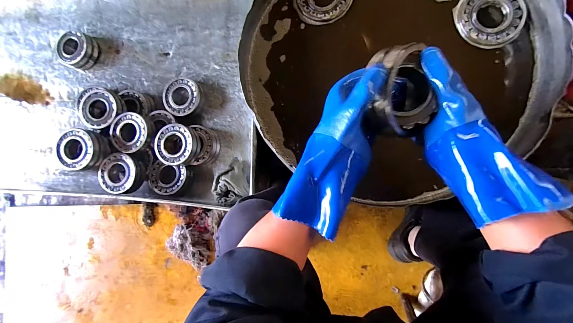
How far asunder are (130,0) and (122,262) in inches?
34.47

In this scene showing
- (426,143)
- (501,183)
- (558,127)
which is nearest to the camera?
(501,183)

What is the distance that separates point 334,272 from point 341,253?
6.3 cm

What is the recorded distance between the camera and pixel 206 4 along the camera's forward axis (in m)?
0.721

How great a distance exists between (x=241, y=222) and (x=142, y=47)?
698 mm

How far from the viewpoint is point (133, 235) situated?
86.3 cm

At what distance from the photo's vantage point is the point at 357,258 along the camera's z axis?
2.567 feet

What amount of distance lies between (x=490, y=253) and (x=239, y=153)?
0.580 meters

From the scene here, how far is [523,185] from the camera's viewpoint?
0.833 feet

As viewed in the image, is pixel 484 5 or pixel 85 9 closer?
pixel 484 5

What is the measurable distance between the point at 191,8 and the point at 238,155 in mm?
460

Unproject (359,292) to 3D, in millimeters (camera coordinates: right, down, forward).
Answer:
(230, 411, 773)

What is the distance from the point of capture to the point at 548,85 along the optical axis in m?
0.440

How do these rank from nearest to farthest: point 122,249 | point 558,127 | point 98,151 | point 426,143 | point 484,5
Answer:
1. point 426,143
2. point 484,5
3. point 98,151
4. point 558,127
5. point 122,249

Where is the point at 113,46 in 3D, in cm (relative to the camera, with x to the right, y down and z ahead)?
(-53.2, -35.4, 75.6)

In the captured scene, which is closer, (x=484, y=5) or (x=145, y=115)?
(x=484, y=5)

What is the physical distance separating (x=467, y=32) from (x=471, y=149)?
1.125 ft

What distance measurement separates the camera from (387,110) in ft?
0.981

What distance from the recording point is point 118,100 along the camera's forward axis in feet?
2.264

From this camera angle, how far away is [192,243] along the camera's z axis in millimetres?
794

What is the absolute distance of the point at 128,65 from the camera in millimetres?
745

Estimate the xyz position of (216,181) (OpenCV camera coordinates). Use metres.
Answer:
(-0.185, 0.052, 0.653)

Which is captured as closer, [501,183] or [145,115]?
[501,183]
